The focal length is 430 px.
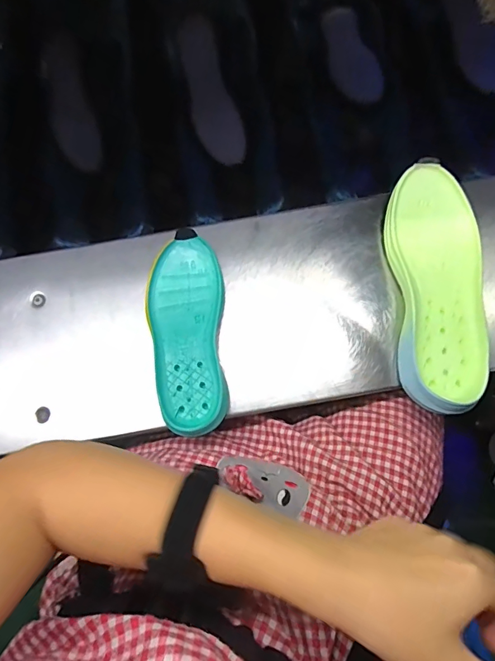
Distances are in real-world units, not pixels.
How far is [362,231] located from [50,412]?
16.89 inches

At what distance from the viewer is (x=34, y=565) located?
23.2 centimetres

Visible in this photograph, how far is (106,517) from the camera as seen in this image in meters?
0.24

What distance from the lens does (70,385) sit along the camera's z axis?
497 millimetres

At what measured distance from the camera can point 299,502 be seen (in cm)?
41.2

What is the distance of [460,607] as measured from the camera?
0.730 ft

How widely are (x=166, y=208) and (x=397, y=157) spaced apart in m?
0.34

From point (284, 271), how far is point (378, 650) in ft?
1.24

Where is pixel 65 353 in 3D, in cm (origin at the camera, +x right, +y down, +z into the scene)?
(-21.3, 2.7, 49.9)

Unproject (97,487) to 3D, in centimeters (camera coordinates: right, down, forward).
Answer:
(-8.6, 9.0, 24.5)

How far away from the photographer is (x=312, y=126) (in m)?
0.59

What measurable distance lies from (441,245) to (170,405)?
1.159ft

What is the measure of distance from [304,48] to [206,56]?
181 millimetres

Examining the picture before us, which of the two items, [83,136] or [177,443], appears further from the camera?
[83,136]

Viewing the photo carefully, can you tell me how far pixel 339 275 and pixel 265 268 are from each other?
9.0 centimetres

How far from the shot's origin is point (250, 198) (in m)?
0.60

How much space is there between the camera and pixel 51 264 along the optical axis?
51.9cm

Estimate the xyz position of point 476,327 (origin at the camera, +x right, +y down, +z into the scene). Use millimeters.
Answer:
(252, -3, 469)

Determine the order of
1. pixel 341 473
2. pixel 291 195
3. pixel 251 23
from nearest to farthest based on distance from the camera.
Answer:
pixel 341 473
pixel 291 195
pixel 251 23

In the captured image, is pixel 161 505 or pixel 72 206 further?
pixel 72 206

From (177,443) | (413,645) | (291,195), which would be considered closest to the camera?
(413,645)

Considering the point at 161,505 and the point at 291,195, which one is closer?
the point at 161,505

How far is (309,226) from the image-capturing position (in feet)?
1.73
